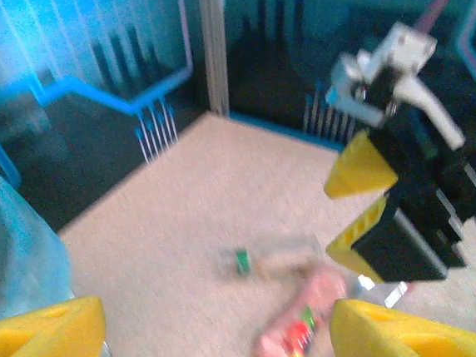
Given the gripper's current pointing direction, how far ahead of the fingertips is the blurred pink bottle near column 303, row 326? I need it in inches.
around 9.0 inches
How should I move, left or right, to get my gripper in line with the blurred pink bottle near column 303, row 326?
right
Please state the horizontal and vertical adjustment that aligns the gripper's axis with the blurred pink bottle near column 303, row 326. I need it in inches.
4.4 inches right and 10.4 inches down
